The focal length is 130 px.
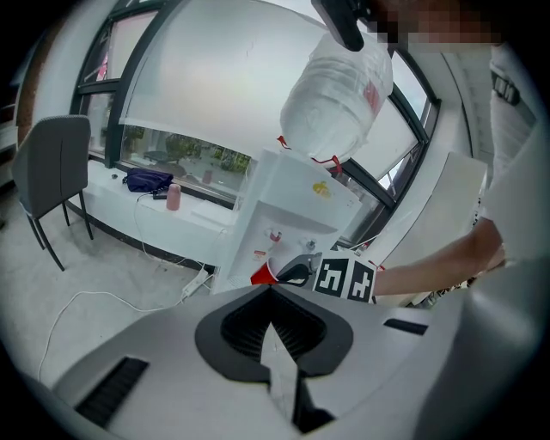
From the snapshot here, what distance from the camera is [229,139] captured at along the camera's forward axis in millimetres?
744

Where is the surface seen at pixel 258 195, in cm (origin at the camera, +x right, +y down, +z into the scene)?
(-3.1, -4.9, 25.0)

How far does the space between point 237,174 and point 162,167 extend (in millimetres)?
628

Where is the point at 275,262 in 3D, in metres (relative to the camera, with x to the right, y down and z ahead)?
(0.003, 0.112, 0.337)

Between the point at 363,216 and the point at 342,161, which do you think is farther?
the point at 363,216

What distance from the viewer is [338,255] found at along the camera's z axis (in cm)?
16.9

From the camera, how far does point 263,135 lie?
29.69 inches

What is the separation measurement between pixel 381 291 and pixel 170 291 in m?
0.95

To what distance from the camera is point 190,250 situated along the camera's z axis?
707 millimetres

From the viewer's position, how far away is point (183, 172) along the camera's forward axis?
848mm

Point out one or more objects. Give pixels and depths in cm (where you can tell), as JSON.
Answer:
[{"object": "blue bag", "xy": [147, 178]}, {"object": "dispenser", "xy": [292, 207], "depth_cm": 27.4}, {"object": "window ledge", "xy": [111, 198]}, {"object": "cup", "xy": [263, 276], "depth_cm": 29.6}, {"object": "grey chair", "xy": [57, 173]}]

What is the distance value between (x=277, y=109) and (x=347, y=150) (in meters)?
0.67

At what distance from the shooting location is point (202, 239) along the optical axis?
68.0 cm

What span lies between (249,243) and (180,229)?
535 millimetres

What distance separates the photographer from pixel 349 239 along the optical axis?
1.45m

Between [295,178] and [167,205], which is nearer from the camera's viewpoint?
[295,178]

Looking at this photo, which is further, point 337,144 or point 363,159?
point 363,159

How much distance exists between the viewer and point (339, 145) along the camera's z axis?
0.28 metres
